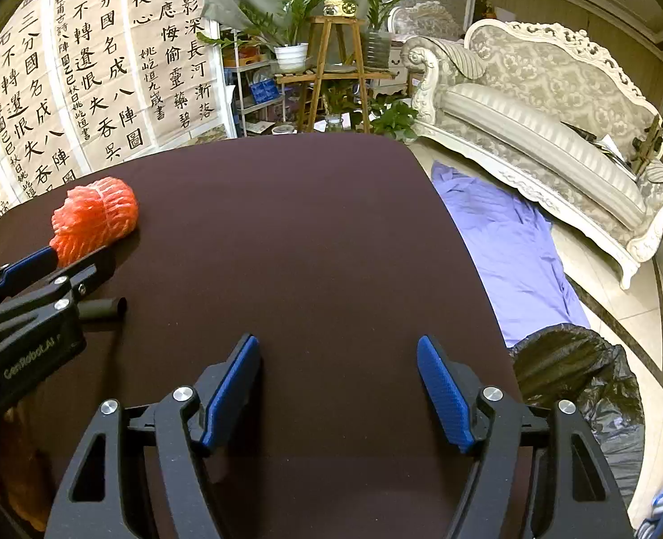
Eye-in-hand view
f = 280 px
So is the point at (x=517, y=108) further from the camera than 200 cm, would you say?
No.
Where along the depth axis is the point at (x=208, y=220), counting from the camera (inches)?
6.8
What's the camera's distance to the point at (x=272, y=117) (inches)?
55.0
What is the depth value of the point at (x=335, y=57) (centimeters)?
100.2
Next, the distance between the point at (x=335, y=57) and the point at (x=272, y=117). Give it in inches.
21.3
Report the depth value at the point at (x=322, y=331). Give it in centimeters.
12.6
